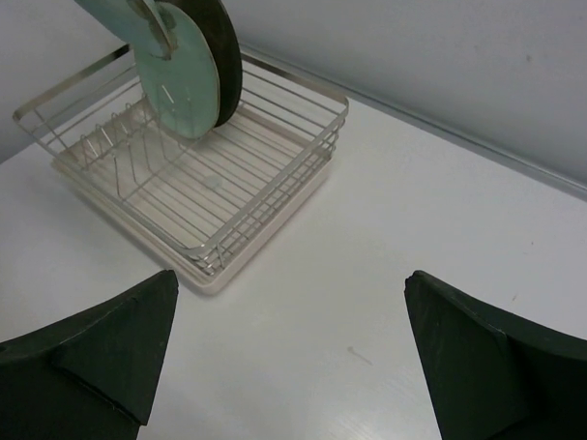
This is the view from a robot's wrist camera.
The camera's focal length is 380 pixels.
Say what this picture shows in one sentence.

A robot gripper's view of a wire dish rack holding upright plates on a white surface.

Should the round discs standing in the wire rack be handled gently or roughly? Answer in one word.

Gently

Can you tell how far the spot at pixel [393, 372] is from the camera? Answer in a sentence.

The spot at pixel [393, 372] is at a depth of 443mm.

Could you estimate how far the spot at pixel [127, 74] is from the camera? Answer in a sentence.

In this image, the depth of the spot at pixel [127, 74] is roughly 700mm.

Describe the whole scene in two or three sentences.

A metal wire dish rack on a pale tray sits on a white surface, with a mint green plate and a darker round plate standing upright at its far side. A light-coloured wall runs behind the surface. Two dark gripper fingers reach in from the bottom corners, and the rest of the surface is mostly clear.

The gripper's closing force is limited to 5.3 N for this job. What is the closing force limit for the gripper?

5.3 N

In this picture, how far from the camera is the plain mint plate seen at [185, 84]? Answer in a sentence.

The plain mint plate seen at [185, 84] is at a depth of 584mm.

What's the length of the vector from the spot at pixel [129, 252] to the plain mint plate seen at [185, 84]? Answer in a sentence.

The straight-line distance between the spot at pixel [129, 252] and the plain mint plate seen at [185, 84] is 268mm.

